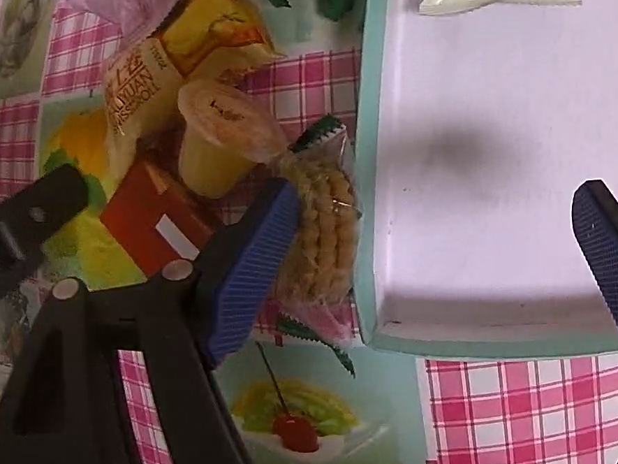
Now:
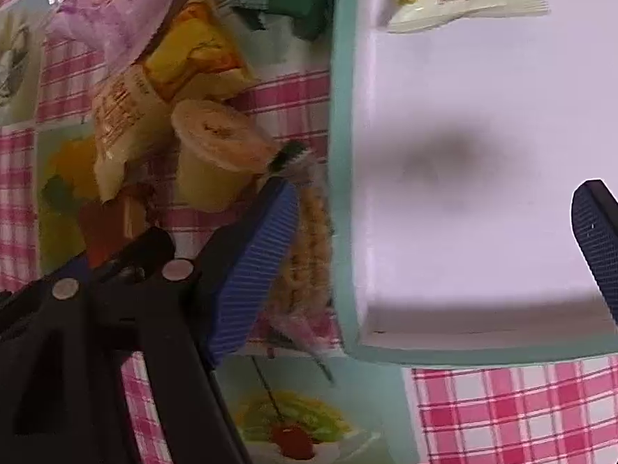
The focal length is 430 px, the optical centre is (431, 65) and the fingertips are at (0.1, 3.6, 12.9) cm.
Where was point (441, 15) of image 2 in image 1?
out of view
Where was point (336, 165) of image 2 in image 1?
[363, 148]
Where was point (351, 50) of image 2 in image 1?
[381, 30]
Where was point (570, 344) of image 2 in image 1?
[591, 337]
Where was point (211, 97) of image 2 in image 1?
[227, 74]
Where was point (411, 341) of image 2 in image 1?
[428, 332]
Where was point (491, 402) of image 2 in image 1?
[505, 397]
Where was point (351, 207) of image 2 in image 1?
[374, 192]
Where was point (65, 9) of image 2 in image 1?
out of view
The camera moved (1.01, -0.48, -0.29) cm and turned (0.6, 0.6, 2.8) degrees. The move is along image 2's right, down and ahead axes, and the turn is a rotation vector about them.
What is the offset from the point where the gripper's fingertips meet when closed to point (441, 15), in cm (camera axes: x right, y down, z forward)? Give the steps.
In image 1: out of view, so can't triangulate
Depth by eye ≈ 17.7 cm
Right of the camera = (x − centre x) × depth ÷ focal length = (441 − 431) × 17.7 ÷ 430 = 0.4 cm
Down from the camera = (y − centre y) × depth ÷ focal length = (15 − 65) × 17.7 ÷ 430 = -2.1 cm
From the fingertips = (right, down, depth) − fingertips = (0.4, -2.1, 17.7) − (0.1, 3.6, 12.9) = (0.3, -5.7, 4.8) cm
If I closed now, would that point be between the fingertips? no
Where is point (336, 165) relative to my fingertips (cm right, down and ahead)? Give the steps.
In image 1: (363, 148)
Lens distortion: too large to triangulate
Depth by eye ≈ 15.1 cm
Right of the camera ≈ -3.4 cm
Down from the camera ≈ 3.7 cm
From the fingertips = (right, down, depth) − fingertips = (-3.4, 3.7, 15.1) − (0.1, 3.6, 12.9) = (-3.5, 0.1, 2.2) cm
If I closed now, would that point be between the fingertips? no
